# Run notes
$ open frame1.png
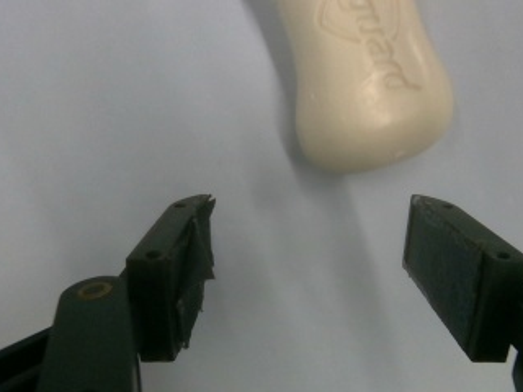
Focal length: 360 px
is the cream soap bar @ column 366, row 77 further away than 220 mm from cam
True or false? False.
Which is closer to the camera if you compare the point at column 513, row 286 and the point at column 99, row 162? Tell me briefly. That would be the point at column 513, row 286.
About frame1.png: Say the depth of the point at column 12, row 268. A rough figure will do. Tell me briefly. Approximately 144 mm.
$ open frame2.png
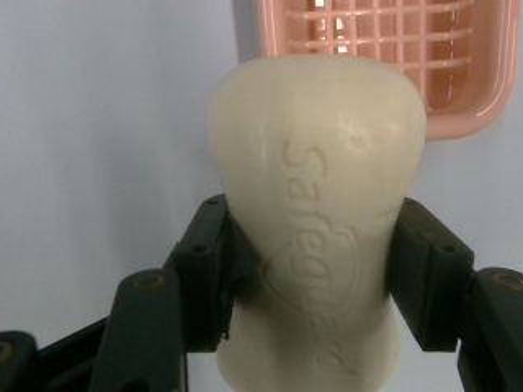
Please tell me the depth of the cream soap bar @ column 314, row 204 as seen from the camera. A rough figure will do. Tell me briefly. 75 mm from the camera.
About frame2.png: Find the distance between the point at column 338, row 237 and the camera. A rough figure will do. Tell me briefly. Somewhere near 77 mm.
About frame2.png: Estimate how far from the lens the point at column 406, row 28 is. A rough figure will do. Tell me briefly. Around 142 mm.
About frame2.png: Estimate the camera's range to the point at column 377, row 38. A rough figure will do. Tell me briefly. It's about 142 mm away.
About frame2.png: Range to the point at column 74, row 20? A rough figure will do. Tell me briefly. About 138 mm.
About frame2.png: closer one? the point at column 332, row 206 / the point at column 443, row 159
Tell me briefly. It looks like the point at column 332, row 206 is nearer.
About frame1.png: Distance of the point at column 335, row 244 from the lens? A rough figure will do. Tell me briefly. 147 mm from the camera.
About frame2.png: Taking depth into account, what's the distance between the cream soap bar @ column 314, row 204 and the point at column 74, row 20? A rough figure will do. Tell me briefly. Roughly 125 mm.
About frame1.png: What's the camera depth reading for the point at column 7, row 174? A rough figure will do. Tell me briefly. That's 137 mm.
